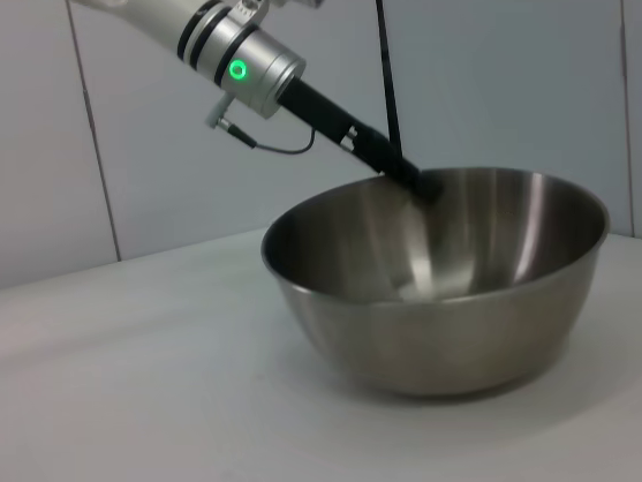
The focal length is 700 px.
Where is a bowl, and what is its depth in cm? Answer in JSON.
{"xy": [484, 303], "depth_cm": 38.2}
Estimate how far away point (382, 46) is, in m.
1.059
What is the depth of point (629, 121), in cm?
67.6
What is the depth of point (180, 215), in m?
0.965
